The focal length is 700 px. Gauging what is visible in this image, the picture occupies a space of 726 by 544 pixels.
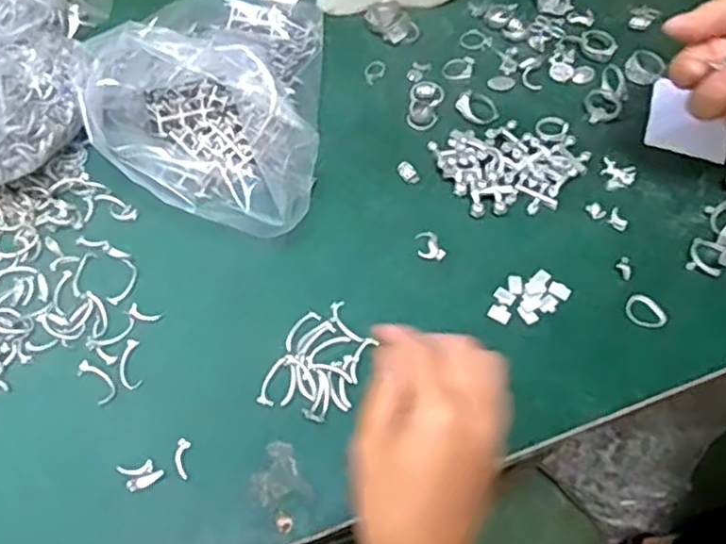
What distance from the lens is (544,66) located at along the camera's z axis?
0.553 m

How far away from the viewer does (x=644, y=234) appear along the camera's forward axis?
484 mm

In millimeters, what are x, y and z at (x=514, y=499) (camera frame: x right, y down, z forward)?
(215, 326, 1091)

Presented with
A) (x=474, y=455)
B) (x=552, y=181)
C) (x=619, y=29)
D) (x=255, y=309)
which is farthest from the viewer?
(x=619, y=29)

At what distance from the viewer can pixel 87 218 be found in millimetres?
470

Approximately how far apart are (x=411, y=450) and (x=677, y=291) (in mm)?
226

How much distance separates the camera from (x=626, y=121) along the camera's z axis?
0.531 m

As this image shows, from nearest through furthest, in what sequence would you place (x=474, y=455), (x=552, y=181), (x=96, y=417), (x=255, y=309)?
(x=474, y=455) → (x=96, y=417) → (x=255, y=309) → (x=552, y=181)

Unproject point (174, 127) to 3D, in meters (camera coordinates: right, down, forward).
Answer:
(-0.137, -0.104, 0.488)

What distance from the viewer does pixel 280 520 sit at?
0.390m

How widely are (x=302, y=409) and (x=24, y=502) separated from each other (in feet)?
0.529

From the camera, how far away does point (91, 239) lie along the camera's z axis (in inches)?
18.26

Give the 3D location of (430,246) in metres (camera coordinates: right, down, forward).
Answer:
(0.043, -0.018, 0.469)

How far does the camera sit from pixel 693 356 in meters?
0.442

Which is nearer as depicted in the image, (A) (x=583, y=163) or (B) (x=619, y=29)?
(A) (x=583, y=163)

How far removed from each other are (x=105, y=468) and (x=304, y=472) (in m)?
0.111

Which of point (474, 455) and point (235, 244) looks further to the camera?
point (235, 244)

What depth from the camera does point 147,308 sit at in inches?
17.40

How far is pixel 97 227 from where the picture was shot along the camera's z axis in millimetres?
468

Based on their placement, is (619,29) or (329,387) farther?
(619,29)

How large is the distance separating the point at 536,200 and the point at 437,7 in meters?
0.203

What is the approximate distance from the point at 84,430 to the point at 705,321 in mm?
374

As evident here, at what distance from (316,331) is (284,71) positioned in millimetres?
216
